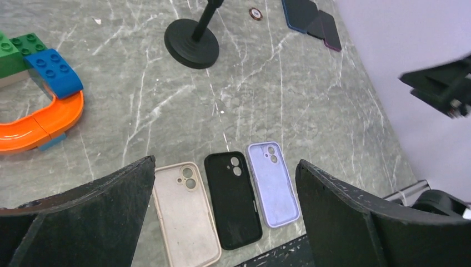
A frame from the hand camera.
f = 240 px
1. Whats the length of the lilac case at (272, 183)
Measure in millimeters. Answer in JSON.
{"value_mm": 155}
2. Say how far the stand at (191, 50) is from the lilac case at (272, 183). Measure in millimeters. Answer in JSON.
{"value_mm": 291}
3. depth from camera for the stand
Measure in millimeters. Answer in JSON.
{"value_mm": 447}
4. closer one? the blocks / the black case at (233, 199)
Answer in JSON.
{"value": "blocks"}
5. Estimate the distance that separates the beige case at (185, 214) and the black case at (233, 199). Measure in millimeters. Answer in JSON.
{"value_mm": 82}
